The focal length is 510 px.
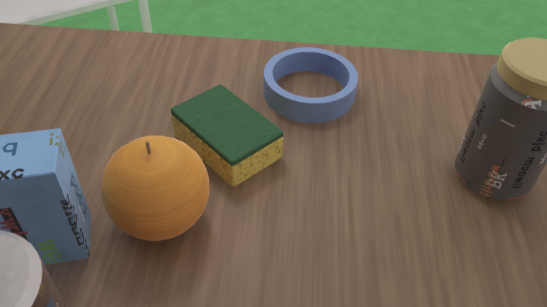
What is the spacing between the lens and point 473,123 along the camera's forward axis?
407mm

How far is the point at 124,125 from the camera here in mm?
479

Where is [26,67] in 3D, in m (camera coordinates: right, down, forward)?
(-0.259, -0.090, 0.539)

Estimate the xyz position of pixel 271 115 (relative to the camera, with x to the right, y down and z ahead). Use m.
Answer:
(-0.002, -0.037, 0.496)

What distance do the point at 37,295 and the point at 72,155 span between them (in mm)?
245

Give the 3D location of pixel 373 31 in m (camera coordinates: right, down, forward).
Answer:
(0.439, -0.533, 2.257)

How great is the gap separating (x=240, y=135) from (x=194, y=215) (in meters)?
0.092

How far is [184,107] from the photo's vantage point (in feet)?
1.480

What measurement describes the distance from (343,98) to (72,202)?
258 mm

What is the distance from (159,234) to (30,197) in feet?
0.281

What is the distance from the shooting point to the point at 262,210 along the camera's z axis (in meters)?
0.411

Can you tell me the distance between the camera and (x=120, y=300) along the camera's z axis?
1.153 feet

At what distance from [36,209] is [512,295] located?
331 millimetres

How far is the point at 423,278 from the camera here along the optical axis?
37.1 centimetres

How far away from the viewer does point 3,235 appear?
0.788ft

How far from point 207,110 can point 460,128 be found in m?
0.240

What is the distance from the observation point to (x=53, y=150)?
32.3 cm

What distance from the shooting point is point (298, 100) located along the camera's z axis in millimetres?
475
